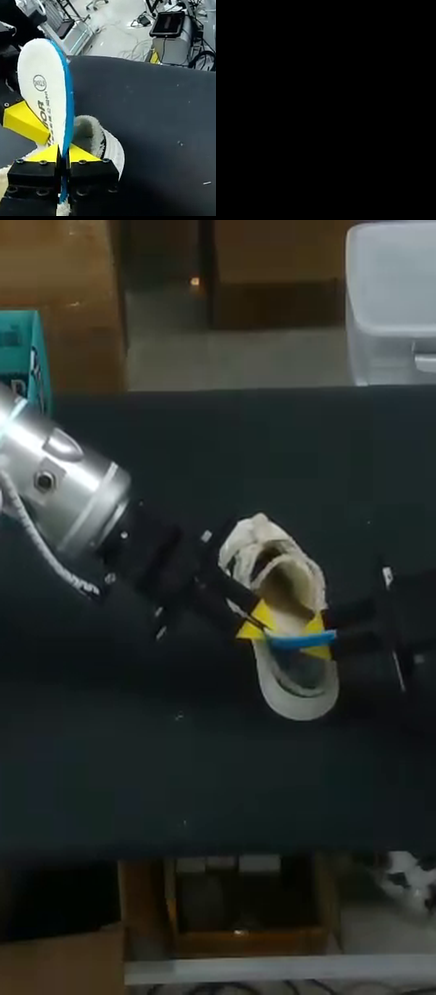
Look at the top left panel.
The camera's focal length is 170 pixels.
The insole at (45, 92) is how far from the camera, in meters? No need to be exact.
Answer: Looks like 0.11 m.
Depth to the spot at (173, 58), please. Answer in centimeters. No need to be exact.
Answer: 96 cm, roughly.
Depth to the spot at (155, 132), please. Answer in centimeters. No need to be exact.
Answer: 18 cm, roughly.
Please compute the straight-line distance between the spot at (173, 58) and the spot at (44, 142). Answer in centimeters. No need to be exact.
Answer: Best guess: 101 cm.
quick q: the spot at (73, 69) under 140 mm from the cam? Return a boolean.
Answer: false
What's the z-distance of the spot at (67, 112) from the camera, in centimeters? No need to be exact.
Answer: Estimated at 10 cm.
